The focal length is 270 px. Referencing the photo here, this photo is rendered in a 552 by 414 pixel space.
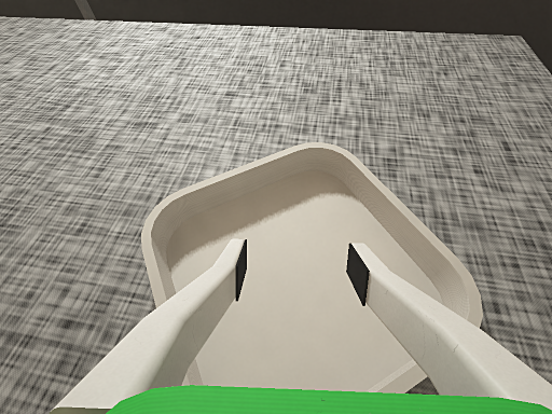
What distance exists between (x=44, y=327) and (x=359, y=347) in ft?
0.77

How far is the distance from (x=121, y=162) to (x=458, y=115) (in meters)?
0.41

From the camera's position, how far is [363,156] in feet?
0.99

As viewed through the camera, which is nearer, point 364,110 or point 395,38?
point 364,110

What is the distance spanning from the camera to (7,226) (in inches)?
10.29

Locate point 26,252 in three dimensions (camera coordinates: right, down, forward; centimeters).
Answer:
(-22.6, 4.1, 24.4)

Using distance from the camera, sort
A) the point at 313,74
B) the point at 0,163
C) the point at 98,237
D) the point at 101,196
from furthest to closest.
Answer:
1. the point at 313,74
2. the point at 0,163
3. the point at 101,196
4. the point at 98,237

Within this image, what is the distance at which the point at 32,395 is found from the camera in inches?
7.10

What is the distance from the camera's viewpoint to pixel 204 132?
0.34 meters

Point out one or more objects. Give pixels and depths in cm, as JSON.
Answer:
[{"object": "tray", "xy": [301, 272], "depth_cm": 22.1}]

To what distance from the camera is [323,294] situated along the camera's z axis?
0.21m

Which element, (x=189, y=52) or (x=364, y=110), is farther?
(x=189, y=52)

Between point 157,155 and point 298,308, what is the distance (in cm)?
23.3

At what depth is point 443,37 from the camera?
0.46 m

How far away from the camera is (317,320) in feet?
0.65

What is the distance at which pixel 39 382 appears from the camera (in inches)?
7.27

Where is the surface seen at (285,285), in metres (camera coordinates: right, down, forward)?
(0.007, 0.062, 0.215)

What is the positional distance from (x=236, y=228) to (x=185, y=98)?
235 mm
